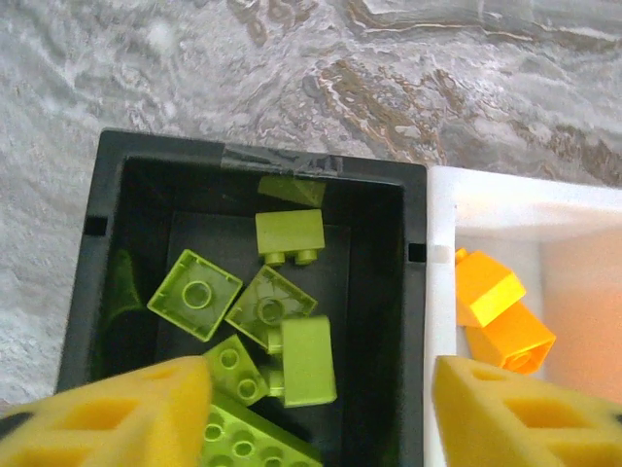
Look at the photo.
d(the point at column 190, row 330, the black bin at column 262, row 156) (centimeters): 8.8
measured depth of the point at column 318, row 193 (centimeters): 15.8
the point at column 356, row 118 depth (from camera) (centimeters): 23.3
lens-to-black bin at column 262, row 156 distance (centimeters): 13.8
estimated 3D distance, the point at column 318, row 193 to the point at column 300, row 72 (centimeters): 11.1
